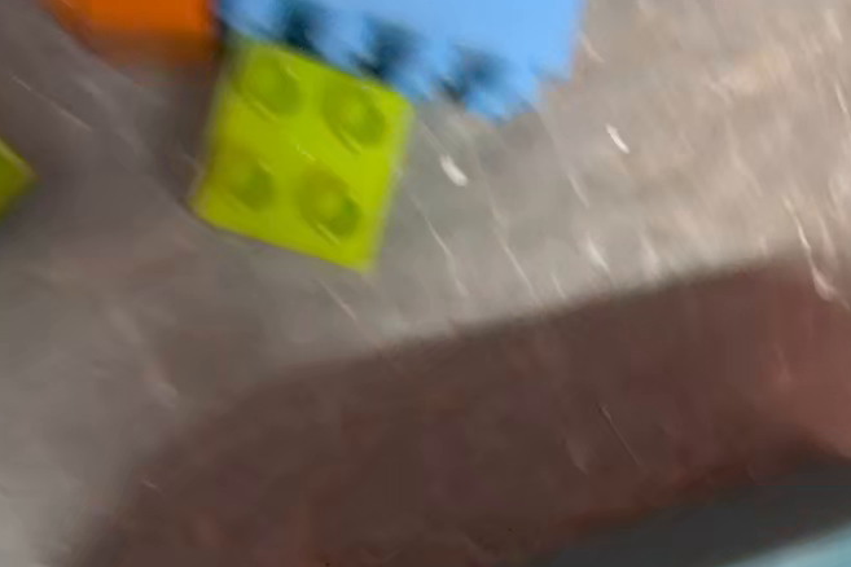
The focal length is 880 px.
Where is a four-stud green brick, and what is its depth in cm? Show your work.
Position in the image: (305, 153)
Endpoints: (208, 123), (395, 181)
Span in the image = √((395 − 208)² + (181 − 123)²) = 196 px
Physical span ≈ 3.4 cm
Depth = focal length × physical span ÷ span in the image = 880 × 3.4 ÷ 196 = 15.3 cm
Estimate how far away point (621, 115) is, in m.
0.194
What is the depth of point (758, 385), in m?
0.210
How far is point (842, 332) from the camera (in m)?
0.215
